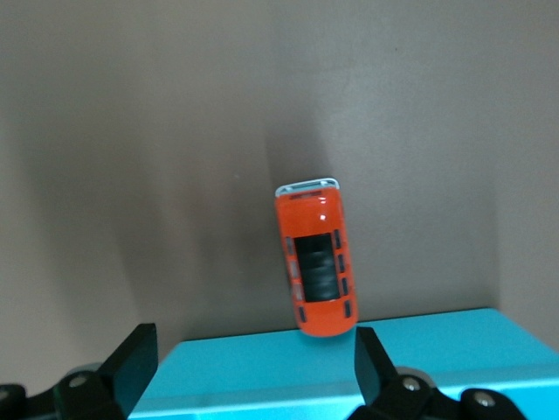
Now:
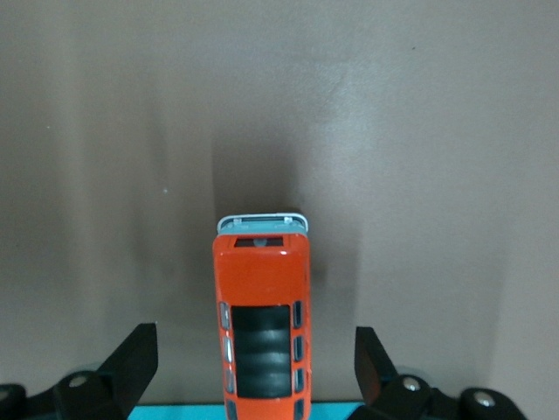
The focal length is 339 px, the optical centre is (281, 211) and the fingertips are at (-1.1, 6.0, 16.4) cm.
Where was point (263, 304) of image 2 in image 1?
[313, 234]
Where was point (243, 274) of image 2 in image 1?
[297, 216]
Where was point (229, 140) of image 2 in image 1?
[275, 134]
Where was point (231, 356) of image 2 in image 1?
[297, 273]
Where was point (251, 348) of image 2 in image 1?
[309, 265]
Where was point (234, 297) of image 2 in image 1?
[293, 232]
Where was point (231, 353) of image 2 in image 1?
[297, 271]
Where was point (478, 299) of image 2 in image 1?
[478, 227]
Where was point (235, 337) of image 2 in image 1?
[298, 258]
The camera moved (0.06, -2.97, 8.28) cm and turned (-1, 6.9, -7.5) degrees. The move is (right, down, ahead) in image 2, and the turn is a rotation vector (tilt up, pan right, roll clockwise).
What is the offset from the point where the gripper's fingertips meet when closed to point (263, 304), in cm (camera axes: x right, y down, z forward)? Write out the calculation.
Match in image 1: (313, 234)
Lens distortion: small
Without the rotation = (313, 234) rotated by (1, -6.9, 7.5) degrees = (269, 229)
Disparity in y = 229 - 304 = -75 px
Pixels from centre = 229 - 211 = 18 px
Depth = (focal length * move down - pixels from centre * move ahead) / disparity = (339 * (-2.97) - 18 * 8.28) / (-75) = (-1006.83 - 149.04) / (-75) = -1155.87 / (-75) = 15.4 cm
Right of the camera = (x - centre x) * depth / focal length = (263 - 281) * 15.4 / 339 = -0.8 cm
Down from the camera = (y - centre y) * depth / focal length = (304 - 211) * 15.4 / 339 = 4.2 cm
Offset = (right, down, depth) - fingertips = (-0.8, 4.2, 15.4) - (-1.1, 6.0, 16.4) = (0.3, -1.8, -1.0) cm
If I closed now, would that point be between the fingertips? no
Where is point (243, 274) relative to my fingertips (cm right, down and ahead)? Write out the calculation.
Match in image 1: (297, 216)
Lens distortion: small
Without the rotation = (297, 216) rotated by (1, -6.9, 7.5) degrees = (256, 209)
Disparity in y = 209 - 274 = -65 px
Pixels from centre = 209 - 211 = -2 px
Depth = (focal length * move down - pixels from centre * move ahead) / disparity = (339 * (-2.97) - (-2) * 8.28) / (-65) = (-1006.83 - (-16.56)) / (-65) = -990.27 / (-65) = 15.2 cm
Right of the camera = (x - centre x) * depth / focal length = (243 - 281) * 15.2 / 339 = -1.7 cm
Down from the camera = (y - centre y) * depth / focal length = (274 - 211) * 15.2 / 339 = 2.8 cm
Offset = (right, down, depth) - fingertips = (-1.7, 2.8, 15.2) - (-1.1, 6.0, 16.4) = (-0.6, -3.2, -1.2) cm
If I closed now, would that point be between the fingertips? no
